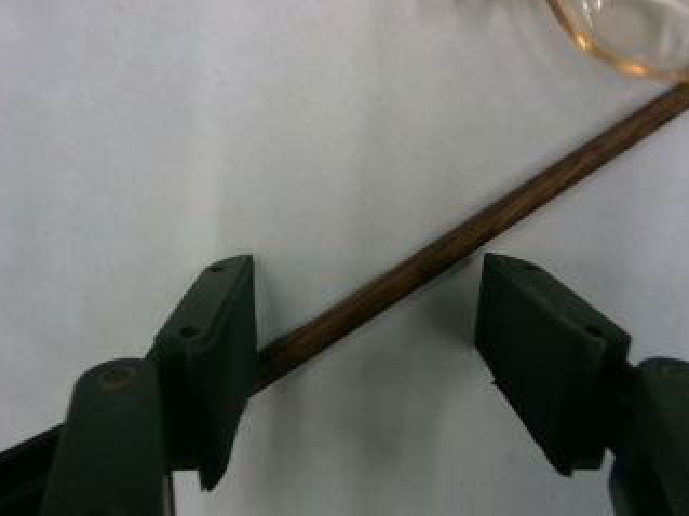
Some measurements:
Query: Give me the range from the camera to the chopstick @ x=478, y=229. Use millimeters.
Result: It's 106 millimeters away.
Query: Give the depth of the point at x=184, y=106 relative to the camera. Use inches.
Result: 4.0 inches or so.
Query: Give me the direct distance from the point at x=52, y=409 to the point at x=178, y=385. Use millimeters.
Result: Best guess: 66 millimeters.
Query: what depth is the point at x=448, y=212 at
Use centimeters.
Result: It's roughly 10.6 centimeters from the lens.
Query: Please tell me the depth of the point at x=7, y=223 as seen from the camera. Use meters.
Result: It's about 0.103 meters away.
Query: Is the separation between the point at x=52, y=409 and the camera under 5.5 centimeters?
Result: no
